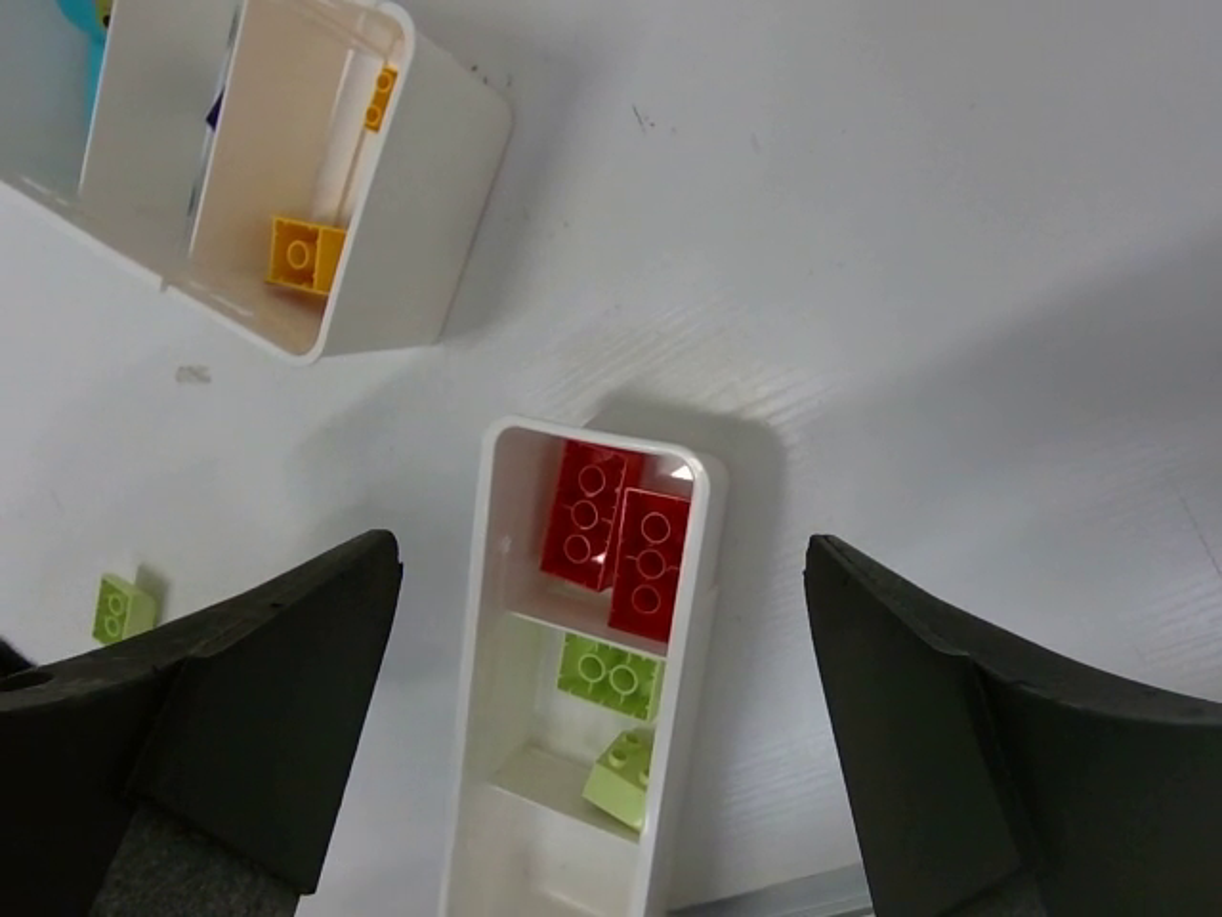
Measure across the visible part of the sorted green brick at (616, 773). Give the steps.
Actual span: about 3.4 cm
Edge pixels: (612, 813), (621, 734)
Span in the image = sqrt((621 - 612)^2 + (813 - 734)^2) = 80 px
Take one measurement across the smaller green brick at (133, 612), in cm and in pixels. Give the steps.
Actual span: about 3.9 cm
Edge pixels: (96, 608), (157, 616)
Span in the image = sqrt((157 - 96)^2 + (616 - 608)^2) = 62 px
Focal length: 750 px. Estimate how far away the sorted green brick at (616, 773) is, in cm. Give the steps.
Distance from the camera = focal length * actual span / span in the image = 750 * 3.4 / 80 = 31.9 cm
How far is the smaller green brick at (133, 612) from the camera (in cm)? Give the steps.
Distance from the camera = focal length * actual span / span in the image = 750 * 3.9 / 62 = 47.2 cm
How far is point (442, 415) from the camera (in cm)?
38.9
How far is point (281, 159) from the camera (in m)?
0.37
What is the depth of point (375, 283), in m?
0.32
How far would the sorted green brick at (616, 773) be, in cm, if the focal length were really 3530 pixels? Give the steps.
Distance from the camera = focal length * actual span / span in the image = 3530 * 3.4 / 80 = 150.0 cm
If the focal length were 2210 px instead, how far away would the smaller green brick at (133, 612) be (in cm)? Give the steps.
Distance from the camera = focal length * actual span / span in the image = 2210 * 3.9 / 62 = 139.0 cm
